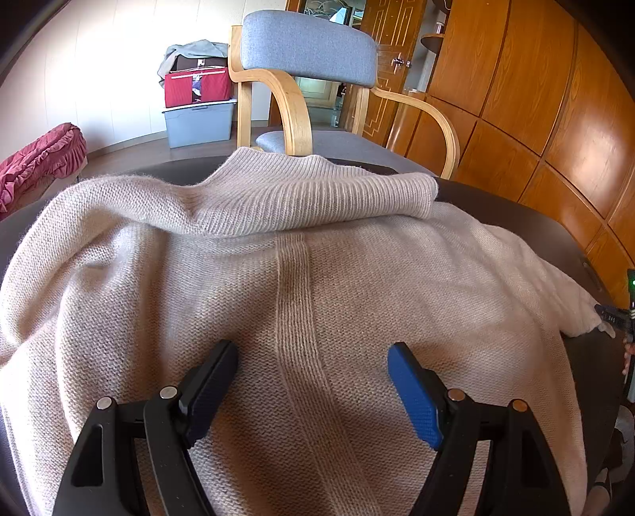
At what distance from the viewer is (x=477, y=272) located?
0.167m

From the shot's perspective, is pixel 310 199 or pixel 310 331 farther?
pixel 310 199

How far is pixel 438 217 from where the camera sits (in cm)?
21.3

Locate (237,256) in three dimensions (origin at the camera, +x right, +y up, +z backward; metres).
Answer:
(-0.043, 0.011, -0.137)

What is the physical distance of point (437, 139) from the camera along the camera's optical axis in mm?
1056

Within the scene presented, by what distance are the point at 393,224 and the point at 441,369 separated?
11.9 cm

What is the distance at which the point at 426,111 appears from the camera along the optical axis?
1.713ft

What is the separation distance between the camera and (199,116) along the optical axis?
1.419 metres

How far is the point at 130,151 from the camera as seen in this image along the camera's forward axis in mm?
1477

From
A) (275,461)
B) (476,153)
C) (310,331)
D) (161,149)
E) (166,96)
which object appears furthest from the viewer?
(161,149)

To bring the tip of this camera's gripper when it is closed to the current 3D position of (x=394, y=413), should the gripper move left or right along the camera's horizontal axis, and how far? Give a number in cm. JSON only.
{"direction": "right", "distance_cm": 3.9}

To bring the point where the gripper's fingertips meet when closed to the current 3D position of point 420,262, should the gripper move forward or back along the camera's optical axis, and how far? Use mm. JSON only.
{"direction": "forward", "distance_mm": 32}

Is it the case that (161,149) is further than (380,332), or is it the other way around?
(161,149)

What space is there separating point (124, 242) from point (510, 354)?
10.15 inches

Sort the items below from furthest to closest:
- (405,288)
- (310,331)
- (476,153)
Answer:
(476,153)
(405,288)
(310,331)

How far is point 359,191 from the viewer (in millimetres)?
167

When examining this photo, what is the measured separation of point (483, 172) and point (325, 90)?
265.4 cm

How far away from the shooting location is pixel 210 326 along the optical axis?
110mm

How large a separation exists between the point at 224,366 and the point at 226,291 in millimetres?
45

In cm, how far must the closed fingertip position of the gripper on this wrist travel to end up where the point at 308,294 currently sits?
2.4

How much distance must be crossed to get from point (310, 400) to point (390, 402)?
3.8 centimetres

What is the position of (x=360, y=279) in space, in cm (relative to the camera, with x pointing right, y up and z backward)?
(3.0, -0.3, -14.5)

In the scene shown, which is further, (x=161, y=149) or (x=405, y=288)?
(x=161, y=149)

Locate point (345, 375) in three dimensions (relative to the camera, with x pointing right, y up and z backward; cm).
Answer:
(1.6, -4.7, -10.7)

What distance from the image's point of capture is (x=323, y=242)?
0.159 m

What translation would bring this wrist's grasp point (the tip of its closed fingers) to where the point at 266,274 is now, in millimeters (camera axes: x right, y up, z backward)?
(-25, 35, -1)

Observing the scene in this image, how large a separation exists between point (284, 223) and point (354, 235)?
0.050 meters
